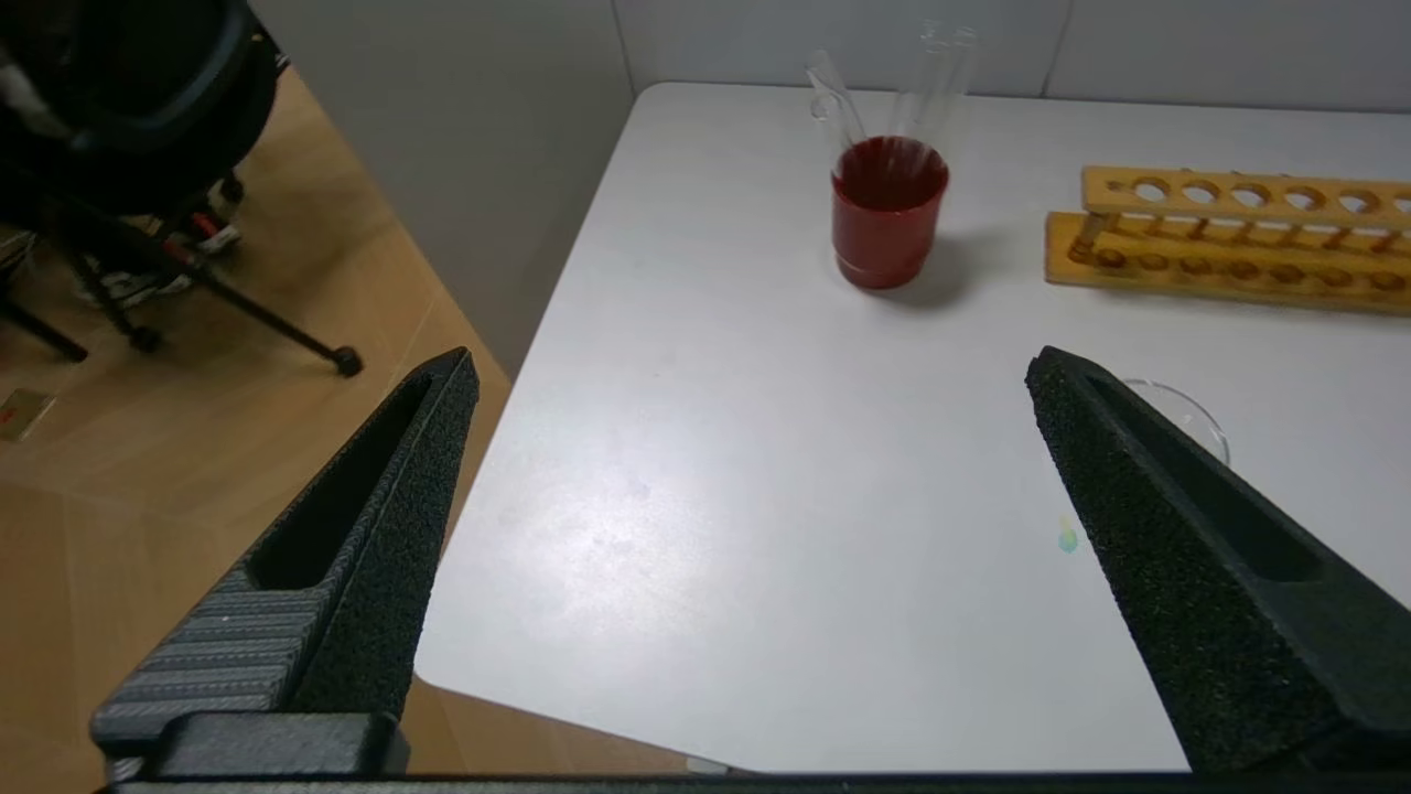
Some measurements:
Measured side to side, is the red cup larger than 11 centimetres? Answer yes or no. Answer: no
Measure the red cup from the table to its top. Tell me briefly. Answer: It stands 9.1 centimetres high.
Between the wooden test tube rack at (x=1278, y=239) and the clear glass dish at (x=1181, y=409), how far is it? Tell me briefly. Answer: 16.9 centimetres
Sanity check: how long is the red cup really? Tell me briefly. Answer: Around 11.1 centimetres, longest side.
